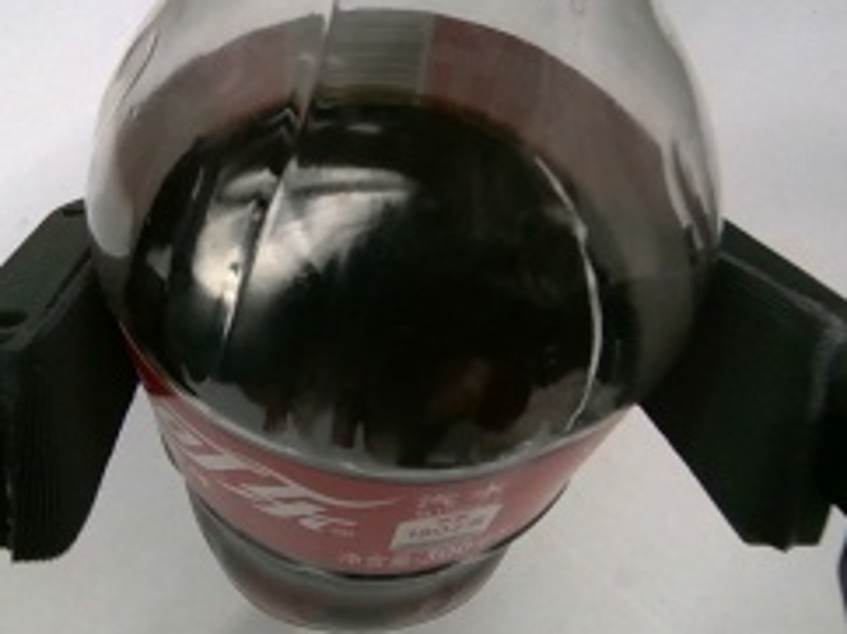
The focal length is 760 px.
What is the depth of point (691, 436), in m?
0.092
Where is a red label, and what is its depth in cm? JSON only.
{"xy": [355, 523], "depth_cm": 7.8}
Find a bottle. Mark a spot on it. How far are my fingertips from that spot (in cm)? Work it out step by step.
Where the fingertips would meet: at (390, 248), depth ≈ 11.2 cm
Bottle: at (407, 215), depth ≈ 6.5 cm
Ahead = object depth - fingertip depth = 6.5 - 11.2 = -4.7 cm
Right of the fingertips ≈ -0.3 cm
Down from the fingertips ≈ -0.4 cm
Straight-line distance = sqrt(ahead^2 + right^2 + down^2) = sqrt((-4.7)^2 + (-0.3)^2 + (-0.4)^2) = 4.7 cm
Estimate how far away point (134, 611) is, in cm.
18.4
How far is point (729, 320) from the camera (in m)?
0.086
